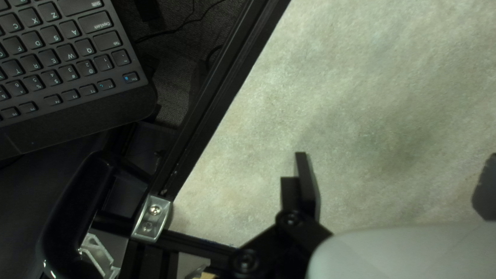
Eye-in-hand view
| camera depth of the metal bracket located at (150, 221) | 24 centimetres |
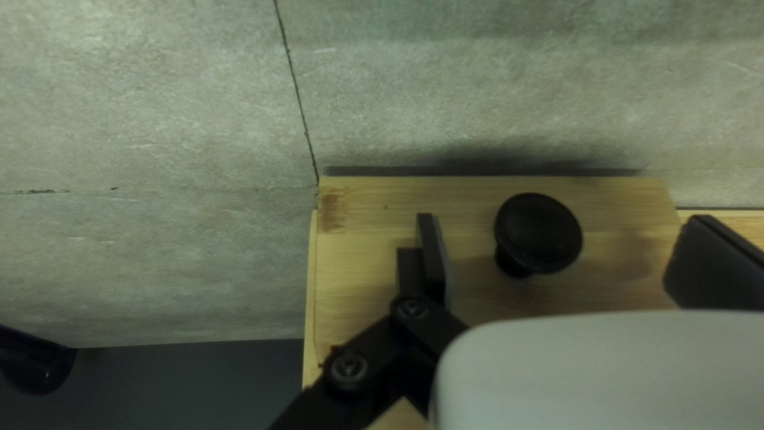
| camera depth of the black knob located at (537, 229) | 16 centimetres |
